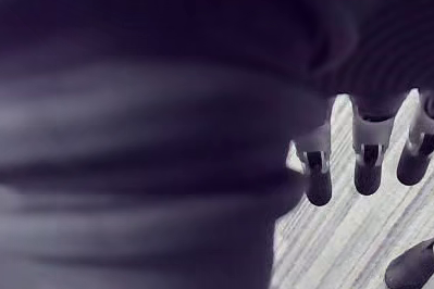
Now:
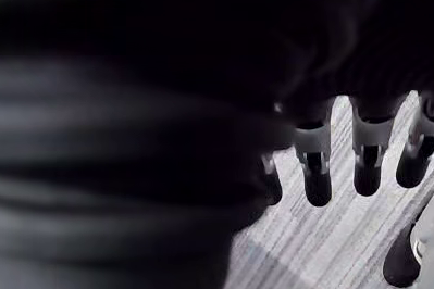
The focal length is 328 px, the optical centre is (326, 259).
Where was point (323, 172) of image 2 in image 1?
on the gripper
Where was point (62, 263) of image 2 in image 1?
on the gripper
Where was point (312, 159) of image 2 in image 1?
on the gripper
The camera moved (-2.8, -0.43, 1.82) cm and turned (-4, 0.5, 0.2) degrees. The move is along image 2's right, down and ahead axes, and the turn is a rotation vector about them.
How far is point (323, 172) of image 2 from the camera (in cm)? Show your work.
In image 1: it moves with the camera, so can't triangulate
Depth by eye ≈ 17.0 cm
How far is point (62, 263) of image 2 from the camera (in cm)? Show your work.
In image 1: it moves with the camera, so can't triangulate
Depth by eye ≈ 3.9 cm
